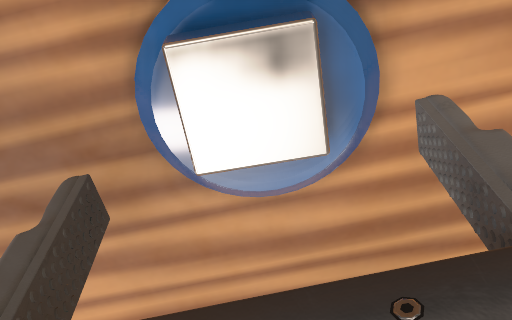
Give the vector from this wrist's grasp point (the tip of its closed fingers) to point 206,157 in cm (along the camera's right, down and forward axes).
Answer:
(-2.1, -0.2, 4.1)

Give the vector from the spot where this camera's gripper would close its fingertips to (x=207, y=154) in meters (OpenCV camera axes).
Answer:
(-0.020, -0.003, 0.040)

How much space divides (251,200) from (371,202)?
0.07 meters

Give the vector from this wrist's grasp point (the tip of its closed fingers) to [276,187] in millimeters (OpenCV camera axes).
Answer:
(11, 13, 67)

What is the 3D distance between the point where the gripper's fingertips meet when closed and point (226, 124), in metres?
0.04

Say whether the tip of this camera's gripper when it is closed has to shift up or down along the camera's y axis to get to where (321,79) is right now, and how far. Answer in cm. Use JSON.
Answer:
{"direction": "up", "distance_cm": 3.3}

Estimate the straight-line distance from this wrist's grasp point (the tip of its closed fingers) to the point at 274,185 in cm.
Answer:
6.9

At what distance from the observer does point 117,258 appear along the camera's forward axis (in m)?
0.27

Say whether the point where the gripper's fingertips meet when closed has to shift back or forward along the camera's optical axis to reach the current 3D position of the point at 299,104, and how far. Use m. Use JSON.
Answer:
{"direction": "forward", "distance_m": 0.031}

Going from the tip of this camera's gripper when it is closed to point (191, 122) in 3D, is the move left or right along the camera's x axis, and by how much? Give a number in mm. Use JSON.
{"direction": "left", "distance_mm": 26}

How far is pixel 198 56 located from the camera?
0.604 ft

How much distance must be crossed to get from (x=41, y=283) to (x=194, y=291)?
0.17 meters

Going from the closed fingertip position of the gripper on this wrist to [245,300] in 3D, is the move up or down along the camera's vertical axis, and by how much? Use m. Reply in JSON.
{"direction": "down", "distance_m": 0.022}

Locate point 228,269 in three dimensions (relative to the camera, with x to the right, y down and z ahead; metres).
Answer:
(-0.016, 0.064, 0.280)

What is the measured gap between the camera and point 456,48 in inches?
8.67

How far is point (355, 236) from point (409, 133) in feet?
0.22

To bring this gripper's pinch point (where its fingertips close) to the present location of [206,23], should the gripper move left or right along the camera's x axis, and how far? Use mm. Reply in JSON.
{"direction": "left", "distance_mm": 19}

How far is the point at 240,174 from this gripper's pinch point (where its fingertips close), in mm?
64

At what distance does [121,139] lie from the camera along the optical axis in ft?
0.78

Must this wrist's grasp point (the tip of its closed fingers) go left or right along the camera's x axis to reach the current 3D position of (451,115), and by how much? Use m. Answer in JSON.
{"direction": "right", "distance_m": 0.057}
